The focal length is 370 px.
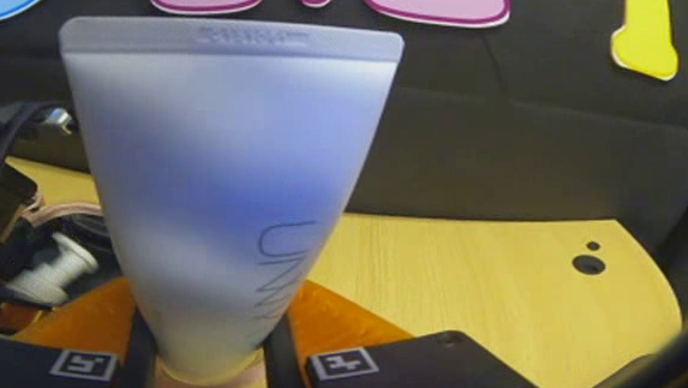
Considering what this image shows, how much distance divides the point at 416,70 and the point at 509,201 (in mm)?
276

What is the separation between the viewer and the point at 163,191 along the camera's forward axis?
0.055 metres

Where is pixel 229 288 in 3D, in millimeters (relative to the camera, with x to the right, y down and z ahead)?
(-24, 24, 76)

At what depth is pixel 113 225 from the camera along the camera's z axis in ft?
0.207

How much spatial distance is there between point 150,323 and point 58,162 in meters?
0.591

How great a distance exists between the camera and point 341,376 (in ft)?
0.247

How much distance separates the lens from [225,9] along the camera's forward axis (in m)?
0.316

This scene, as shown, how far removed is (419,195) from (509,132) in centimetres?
16.0

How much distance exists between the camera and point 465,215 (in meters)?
0.518

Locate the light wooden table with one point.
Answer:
(495, 288)

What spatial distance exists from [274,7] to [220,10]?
0.189 ft

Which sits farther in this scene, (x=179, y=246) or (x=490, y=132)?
(x=490, y=132)

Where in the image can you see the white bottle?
(51, 266)

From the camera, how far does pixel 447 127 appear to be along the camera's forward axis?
42.4cm

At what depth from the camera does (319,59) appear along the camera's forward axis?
49 mm

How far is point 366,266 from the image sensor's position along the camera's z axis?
1.329 ft

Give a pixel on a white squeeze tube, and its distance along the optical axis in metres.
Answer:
(231,168), 0.055 metres

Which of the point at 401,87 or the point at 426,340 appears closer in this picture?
the point at 426,340

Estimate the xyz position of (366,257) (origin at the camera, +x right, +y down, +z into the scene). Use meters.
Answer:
(0.031, 0.084, 0.421)

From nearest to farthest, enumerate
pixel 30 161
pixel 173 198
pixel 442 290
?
pixel 173 198 → pixel 442 290 → pixel 30 161
